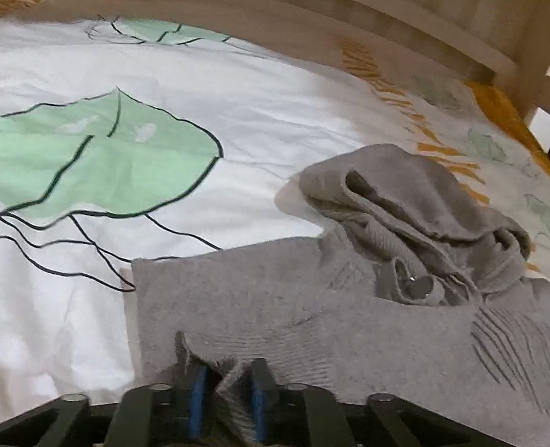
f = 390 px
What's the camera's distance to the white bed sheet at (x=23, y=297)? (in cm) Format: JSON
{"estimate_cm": 15.6}
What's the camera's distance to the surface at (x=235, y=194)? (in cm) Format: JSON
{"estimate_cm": 28.5}
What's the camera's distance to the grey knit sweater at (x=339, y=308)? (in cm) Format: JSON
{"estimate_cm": 18.5}
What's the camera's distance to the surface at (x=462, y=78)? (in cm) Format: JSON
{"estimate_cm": 104.2}
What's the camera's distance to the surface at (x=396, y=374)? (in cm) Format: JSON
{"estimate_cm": 16.5}
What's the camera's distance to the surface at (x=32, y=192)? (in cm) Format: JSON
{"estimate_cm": 22.0}
